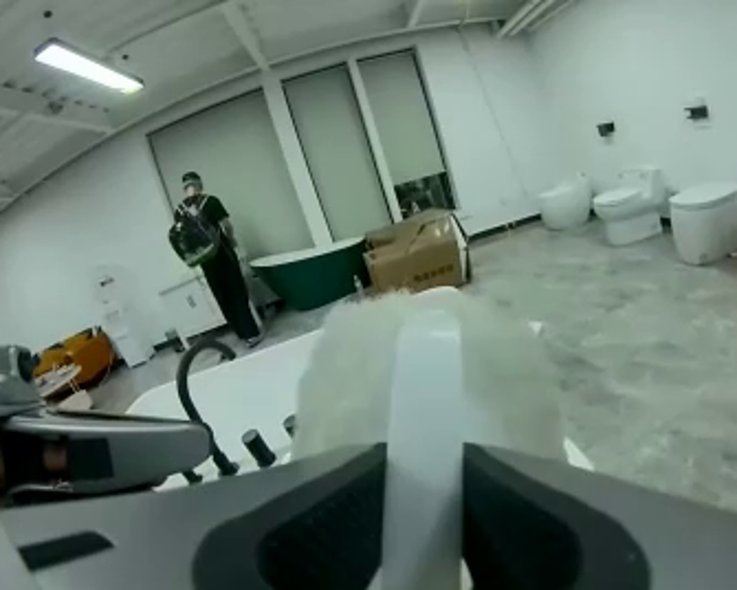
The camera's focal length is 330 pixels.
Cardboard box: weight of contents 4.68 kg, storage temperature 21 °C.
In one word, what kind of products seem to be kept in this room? Bathroom
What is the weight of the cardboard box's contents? The contents of the cardboard box weigh 4.68 kg.
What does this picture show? A gripper holds a fluffy white item over a white tub in a room with toilets, a green bathtub, a cardboard box and a person standing with a backpack.
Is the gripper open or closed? Closed on something white
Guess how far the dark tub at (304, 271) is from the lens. about 3.37 meters
